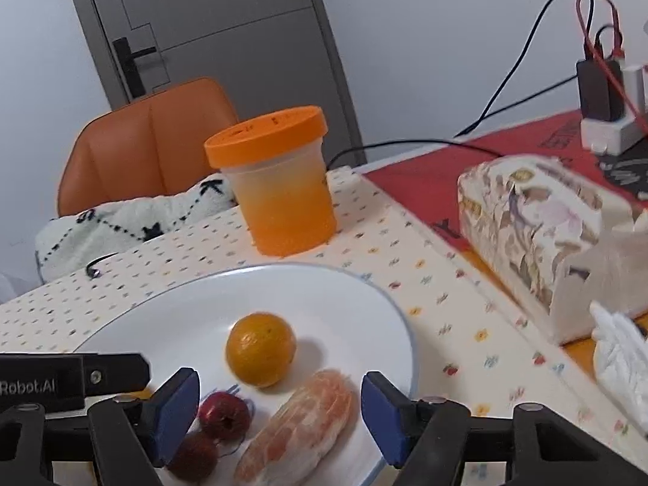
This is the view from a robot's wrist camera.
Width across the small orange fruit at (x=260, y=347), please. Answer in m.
0.035m.
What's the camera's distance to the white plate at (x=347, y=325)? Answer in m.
0.232m.
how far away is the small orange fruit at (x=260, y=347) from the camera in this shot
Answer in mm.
220mm.
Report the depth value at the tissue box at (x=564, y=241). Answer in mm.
182mm.
